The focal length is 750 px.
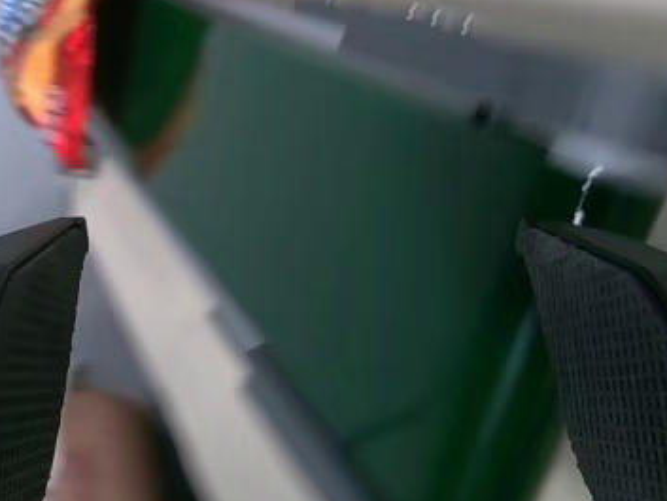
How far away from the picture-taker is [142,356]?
1.635 feet

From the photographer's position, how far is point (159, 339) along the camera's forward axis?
47.6cm

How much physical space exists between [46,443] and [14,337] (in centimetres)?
1.7

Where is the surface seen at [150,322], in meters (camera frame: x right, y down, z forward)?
(-0.124, 0.048, 0.496)

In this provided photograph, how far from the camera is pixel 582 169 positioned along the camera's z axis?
0.117 metres

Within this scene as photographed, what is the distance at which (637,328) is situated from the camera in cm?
8.1

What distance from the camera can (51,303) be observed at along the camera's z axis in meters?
0.086

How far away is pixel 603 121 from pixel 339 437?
8.3cm

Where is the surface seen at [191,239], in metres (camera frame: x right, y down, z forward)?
(-0.049, -0.004, 0.255)

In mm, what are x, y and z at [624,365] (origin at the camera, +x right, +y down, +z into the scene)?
(30, 12, 83)

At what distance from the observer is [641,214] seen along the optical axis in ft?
0.413

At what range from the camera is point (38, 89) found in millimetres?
366

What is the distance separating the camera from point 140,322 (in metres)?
0.512

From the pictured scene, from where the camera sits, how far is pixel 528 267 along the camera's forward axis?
0.108 meters
